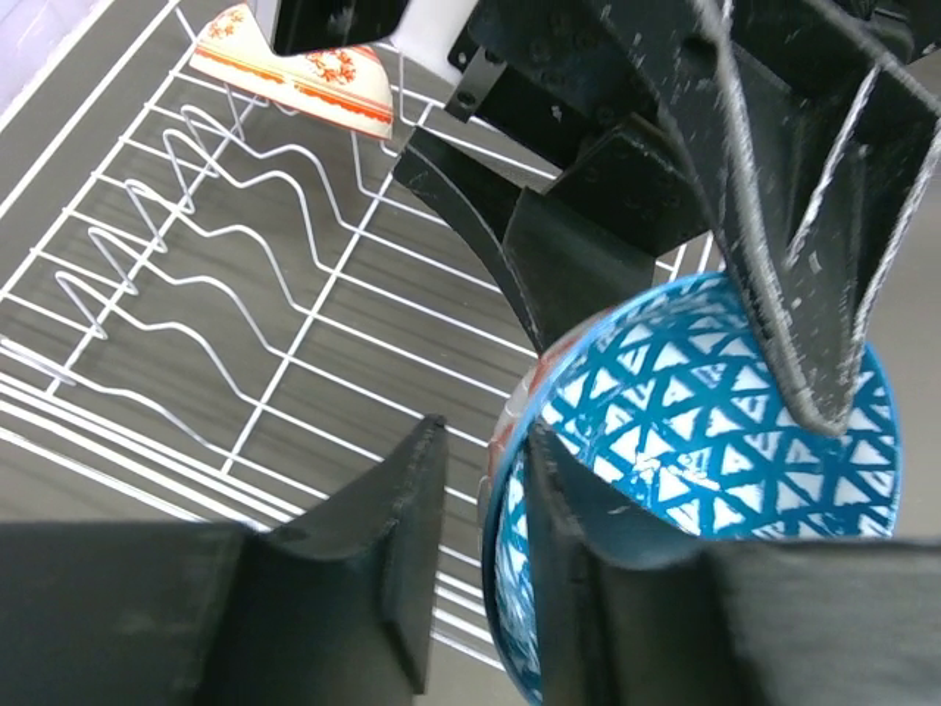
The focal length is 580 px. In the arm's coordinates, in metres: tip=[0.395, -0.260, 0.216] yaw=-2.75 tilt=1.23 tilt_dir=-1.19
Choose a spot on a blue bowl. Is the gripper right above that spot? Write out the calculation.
Blue bowl: at (657, 390)
Spot straight below the gripper: (481, 505)
Gap right in the picture ~ 0.054 m
Gap up in the picture ~ 0.018 m
Picture right, in the arm's axes = (cos(yaw), sin(yaw)) = (cos(-2.75), sin(-2.75)) = (-0.924, -0.382)
Picture up, in the arm's axes = (-sin(yaw), cos(yaw)) = (0.382, -0.924)
Move = gap right * picture right + gap up * picture up = 0.054 * (-0.924, -0.382) + 0.018 * (0.382, -0.924) = (-0.043, -0.037) m
Target = tip + move = (0.395, -0.260) + (-0.043, -0.037) = (0.352, -0.297) m
Distance to move = sqrt((-0.043)**2 + (-0.037)**2) = 0.057 m
Lined up (within 0.02 m)? 0.057 >= 0.02, so no
